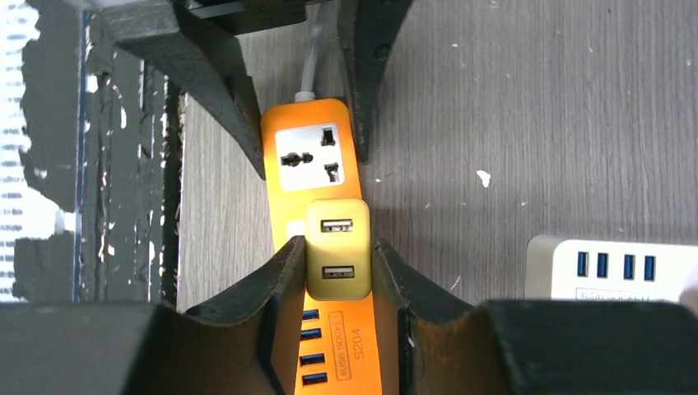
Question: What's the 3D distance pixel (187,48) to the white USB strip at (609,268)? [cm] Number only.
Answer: 20.9

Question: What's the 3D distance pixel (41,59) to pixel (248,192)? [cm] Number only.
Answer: 17.2

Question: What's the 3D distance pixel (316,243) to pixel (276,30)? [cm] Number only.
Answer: 15.8

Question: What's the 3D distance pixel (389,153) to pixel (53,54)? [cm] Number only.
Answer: 23.8

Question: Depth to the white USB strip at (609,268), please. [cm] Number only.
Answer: 17.5

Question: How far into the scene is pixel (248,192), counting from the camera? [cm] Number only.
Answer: 22.6

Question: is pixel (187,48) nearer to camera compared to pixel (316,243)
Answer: Yes

